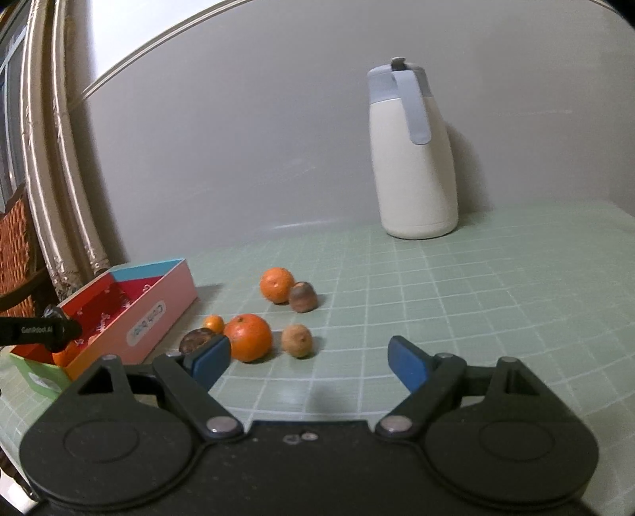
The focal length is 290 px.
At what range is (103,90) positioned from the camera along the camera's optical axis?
564 mm

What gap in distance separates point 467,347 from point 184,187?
646 millimetres

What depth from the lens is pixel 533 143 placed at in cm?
41.4

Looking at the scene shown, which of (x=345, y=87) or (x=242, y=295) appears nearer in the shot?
(x=242, y=295)

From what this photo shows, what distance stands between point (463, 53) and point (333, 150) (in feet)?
1.09

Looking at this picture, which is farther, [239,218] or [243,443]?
[239,218]

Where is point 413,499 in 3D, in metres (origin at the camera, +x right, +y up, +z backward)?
(0.017, -0.037, -0.035)

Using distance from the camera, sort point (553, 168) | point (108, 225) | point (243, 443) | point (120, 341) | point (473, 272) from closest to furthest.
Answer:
point (243, 443) → point (120, 341) → point (473, 272) → point (553, 168) → point (108, 225)

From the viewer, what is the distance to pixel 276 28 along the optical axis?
0.44 metres

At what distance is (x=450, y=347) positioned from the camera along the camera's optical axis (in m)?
0.21

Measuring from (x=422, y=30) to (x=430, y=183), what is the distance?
0.32 m

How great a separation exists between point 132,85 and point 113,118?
110mm

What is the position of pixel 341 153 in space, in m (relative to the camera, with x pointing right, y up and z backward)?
(0.057, 0.220, -0.523)

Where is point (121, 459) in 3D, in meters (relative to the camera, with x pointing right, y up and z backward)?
(-0.036, -0.036, -0.039)

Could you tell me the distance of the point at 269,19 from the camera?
434 millimetres

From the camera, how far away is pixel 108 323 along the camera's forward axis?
36.3 cm

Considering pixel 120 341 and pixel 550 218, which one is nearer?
pixel 120 341

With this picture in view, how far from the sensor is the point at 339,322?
278mm

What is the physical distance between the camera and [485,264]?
314 mm

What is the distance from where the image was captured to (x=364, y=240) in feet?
1.55

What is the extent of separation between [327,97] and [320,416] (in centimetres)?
51.9

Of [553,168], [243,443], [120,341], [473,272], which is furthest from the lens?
[553,168]

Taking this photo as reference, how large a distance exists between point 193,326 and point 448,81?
574mm
